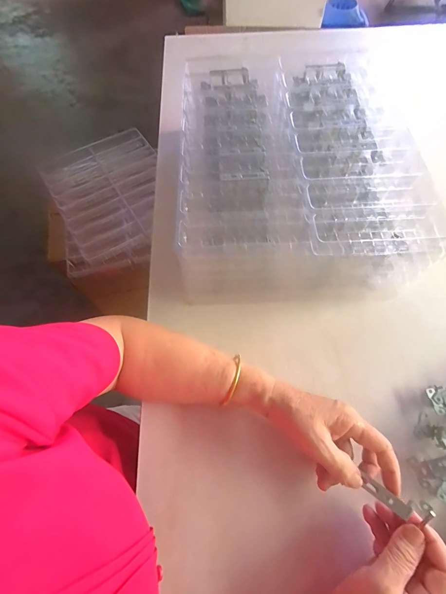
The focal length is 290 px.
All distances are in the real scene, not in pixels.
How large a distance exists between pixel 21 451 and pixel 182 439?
8.53 inches

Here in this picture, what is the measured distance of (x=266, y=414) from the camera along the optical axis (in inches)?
12.89

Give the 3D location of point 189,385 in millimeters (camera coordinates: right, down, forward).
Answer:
(-41, 108, 350)

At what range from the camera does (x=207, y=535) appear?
32.7 cm

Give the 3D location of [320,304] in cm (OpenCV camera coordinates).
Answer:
(15.5, 1.1, 45.5)

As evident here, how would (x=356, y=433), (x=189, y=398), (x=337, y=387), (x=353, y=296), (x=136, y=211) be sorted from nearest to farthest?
(x=356, y=433) < (x=189, y=398) < (x=337, y=387) < (x=353, y=296) < (x=136, y=211)

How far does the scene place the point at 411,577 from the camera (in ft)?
0.855

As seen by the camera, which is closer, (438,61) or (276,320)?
(276,320)

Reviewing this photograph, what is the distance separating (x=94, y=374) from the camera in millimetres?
299

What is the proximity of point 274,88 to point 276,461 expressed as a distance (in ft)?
1.973

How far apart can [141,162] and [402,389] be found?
0.921 metres

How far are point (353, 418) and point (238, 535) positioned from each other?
190mm

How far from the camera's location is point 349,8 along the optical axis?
5.998ft

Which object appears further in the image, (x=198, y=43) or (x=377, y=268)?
(x=198, y=43)

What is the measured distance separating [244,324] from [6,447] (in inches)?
12.11

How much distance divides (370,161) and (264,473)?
461 millimetres

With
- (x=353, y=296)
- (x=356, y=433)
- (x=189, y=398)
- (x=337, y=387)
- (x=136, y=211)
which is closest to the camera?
(x=356, y=433)

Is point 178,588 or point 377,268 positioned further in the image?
point 377,268

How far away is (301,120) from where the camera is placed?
0.477 metres

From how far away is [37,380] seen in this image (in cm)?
22.8

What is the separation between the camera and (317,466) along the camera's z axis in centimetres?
34.4

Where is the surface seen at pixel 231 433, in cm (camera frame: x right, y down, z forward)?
(1.1, 18.0, 37.8)

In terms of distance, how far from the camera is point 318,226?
39.4 cm
